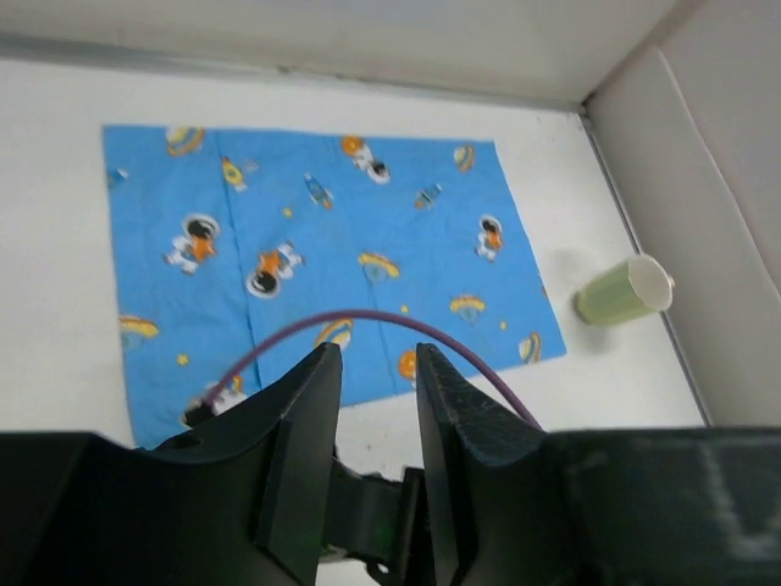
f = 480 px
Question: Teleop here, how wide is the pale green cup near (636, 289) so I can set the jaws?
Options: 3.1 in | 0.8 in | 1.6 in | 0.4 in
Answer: 3.1 in

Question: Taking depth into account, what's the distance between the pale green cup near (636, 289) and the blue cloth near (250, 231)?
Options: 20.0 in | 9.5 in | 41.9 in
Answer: 20.0 in

